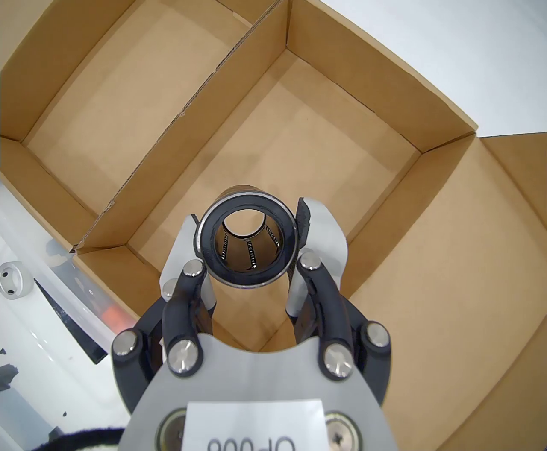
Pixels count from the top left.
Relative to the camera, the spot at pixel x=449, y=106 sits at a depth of 6.5 inches.
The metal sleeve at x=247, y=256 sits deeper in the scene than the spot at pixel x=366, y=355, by 2.1 inches.
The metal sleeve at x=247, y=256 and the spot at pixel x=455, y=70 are 13.8 inches apart.
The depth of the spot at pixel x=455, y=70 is 9.4 inches.
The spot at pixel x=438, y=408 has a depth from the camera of 7.1 inches.
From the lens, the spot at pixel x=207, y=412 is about 1.8 inches away.
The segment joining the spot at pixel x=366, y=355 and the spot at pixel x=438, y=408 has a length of 9.1 inches.
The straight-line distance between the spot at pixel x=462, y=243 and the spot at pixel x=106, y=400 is 17.2 inches.
